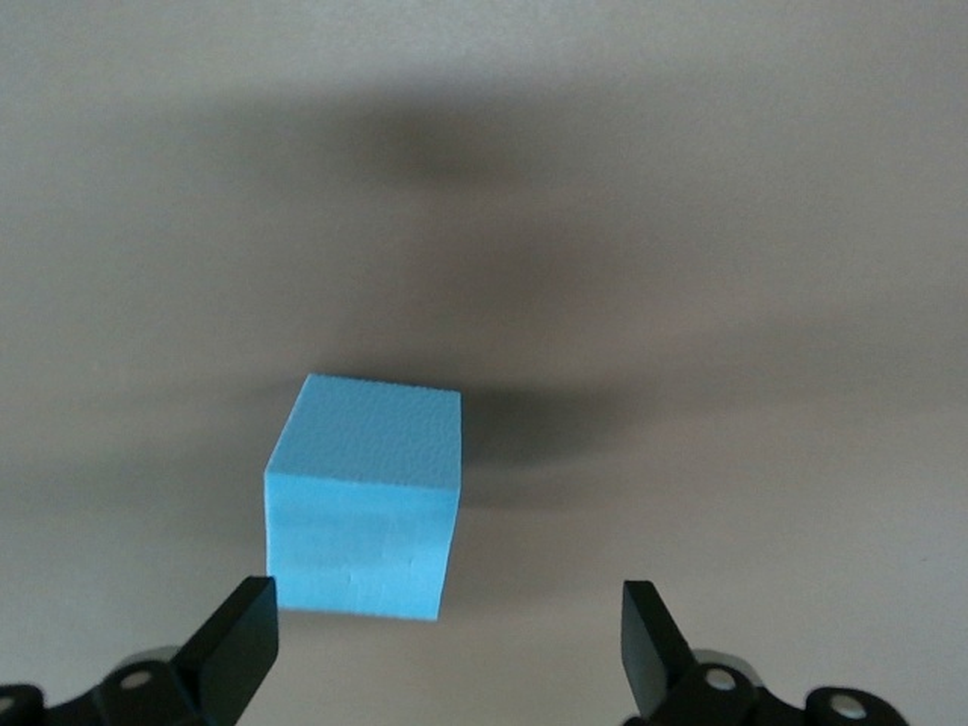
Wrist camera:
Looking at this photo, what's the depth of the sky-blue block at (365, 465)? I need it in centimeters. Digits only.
19.3
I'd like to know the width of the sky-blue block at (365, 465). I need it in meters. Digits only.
0.061
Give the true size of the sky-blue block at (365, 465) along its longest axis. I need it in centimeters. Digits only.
8.5
